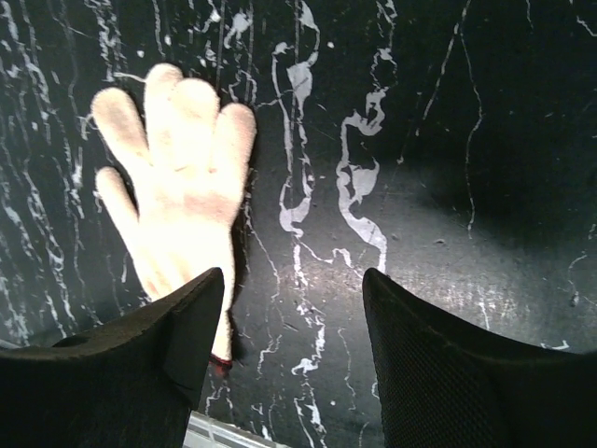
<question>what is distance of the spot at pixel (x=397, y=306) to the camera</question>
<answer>3.9in</answer>
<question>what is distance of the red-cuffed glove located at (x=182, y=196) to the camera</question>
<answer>9.4in</answer>
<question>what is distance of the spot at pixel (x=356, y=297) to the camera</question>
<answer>8.3in</answer>
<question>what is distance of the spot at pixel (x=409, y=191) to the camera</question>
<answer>7.1in</answer>
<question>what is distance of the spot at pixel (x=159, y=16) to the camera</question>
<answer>8.8in</answer>
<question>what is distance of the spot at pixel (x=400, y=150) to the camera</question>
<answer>6.9in</answer>
